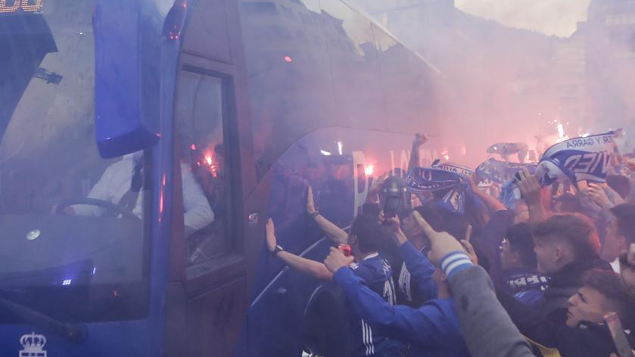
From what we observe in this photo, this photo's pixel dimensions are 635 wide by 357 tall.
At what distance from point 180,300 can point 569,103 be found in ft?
188

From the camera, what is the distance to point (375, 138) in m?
6.89

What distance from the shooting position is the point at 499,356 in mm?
2393

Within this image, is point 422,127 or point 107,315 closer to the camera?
point 107,315

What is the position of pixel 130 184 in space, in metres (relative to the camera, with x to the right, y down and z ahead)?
(-0.86, 0.03, 2.96)

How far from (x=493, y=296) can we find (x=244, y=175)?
153cm

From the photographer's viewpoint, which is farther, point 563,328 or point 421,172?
point 421,172

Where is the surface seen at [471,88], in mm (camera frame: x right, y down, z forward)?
(4086, -2388, 17726)

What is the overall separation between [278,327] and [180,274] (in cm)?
138

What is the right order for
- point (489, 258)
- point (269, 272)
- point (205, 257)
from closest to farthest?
point (205, 257), point (269, 272), point (489, 258)

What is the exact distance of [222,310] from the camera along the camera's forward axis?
325cm

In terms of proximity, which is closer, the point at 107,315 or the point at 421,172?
the point at 107,315

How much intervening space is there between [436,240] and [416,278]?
1.06 m

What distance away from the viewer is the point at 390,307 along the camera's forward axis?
11.1ft

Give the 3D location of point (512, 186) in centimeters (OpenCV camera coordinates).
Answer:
(187, 8, 639)

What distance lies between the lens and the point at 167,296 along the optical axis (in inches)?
111

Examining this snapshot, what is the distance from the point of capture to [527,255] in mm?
4536

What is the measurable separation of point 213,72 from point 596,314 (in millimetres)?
2199

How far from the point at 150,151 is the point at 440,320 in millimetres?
1620

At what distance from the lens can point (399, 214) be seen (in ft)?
22.2

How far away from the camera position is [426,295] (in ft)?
12.4

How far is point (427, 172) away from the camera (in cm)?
571

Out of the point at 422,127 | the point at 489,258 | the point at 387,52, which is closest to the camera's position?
the point at 489,258
